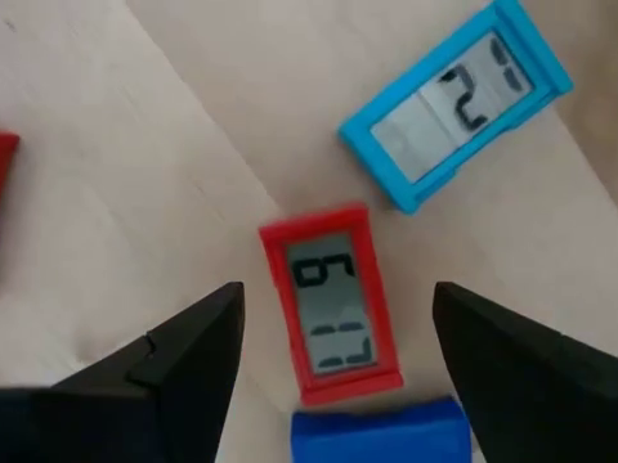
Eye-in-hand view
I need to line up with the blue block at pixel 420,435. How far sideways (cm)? 2.8 cm right.
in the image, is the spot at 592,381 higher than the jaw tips No.
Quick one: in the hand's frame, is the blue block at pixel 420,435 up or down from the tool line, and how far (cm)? Move the gripper 5.8 cm down.
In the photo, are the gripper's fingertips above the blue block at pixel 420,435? Yes.
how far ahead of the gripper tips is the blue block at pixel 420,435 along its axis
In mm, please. About 10 mm, forward only.
